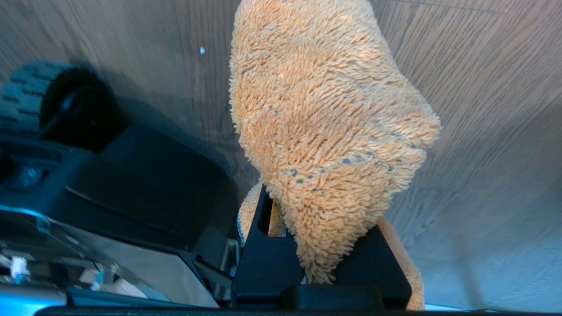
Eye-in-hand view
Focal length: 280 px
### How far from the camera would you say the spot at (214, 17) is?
The spot at (214, 17) is at a depth of 34.5 cm.

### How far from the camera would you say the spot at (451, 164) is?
The spot at (451, 164) is at a depth of 47.8 cm.

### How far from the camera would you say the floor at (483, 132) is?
The floor at (483, 132) is at a depth of 41.9 cm.

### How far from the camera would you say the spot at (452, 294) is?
The spot at (452, 294) is at a depth of 90.6 cm.

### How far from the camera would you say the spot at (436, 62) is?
The spot at (436, 62) is at a depth of 34.9 cm.

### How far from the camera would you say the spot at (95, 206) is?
The spot at (95, 206) is at a depth of 27.8 cm.

